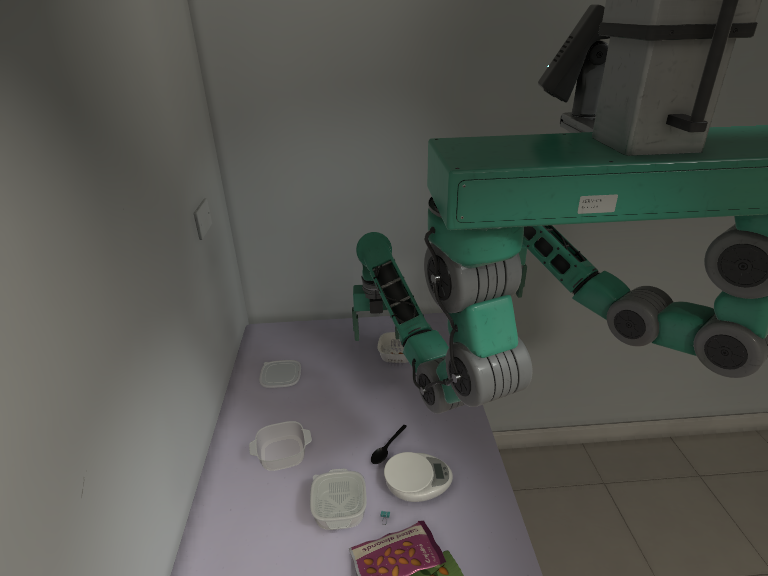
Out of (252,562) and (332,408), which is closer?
(252,562)

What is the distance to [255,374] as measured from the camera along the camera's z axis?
1.488 metres

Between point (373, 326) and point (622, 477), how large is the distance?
125.1cm

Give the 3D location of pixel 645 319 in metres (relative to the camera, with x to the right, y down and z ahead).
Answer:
(0.499, 0.060, 0.943)

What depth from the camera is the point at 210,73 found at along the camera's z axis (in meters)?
1.363

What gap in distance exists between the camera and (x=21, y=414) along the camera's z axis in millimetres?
574

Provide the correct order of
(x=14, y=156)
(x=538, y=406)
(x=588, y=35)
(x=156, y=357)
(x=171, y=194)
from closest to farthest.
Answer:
(x=14, y=156) < (x=588, y=35) < (x=156, y=357) < (x=171, y=194) < (x=538, y=406)

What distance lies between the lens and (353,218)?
1604 mm

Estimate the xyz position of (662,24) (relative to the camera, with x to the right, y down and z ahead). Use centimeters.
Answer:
(32.0, -30.3, 56.8)

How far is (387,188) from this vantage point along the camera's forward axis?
156.2 centimetres

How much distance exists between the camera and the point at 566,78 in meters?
0.812

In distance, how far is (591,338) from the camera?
1.921 m

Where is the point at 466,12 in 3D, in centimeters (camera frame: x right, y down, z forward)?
(22.3, -74.4, 133.5)

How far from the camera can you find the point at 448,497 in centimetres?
110.3

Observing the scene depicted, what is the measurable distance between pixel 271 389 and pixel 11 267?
920mm

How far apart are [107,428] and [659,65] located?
918mm

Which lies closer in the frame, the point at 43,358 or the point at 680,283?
the point at 43,358

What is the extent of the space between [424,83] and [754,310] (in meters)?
1.001

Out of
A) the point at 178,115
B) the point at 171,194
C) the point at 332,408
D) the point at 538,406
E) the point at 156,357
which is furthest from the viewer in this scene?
the point at 538,406

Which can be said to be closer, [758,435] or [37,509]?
[37,509]

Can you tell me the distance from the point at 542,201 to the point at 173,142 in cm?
86.1

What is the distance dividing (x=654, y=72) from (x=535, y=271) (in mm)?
1185

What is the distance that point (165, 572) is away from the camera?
94.6 cm
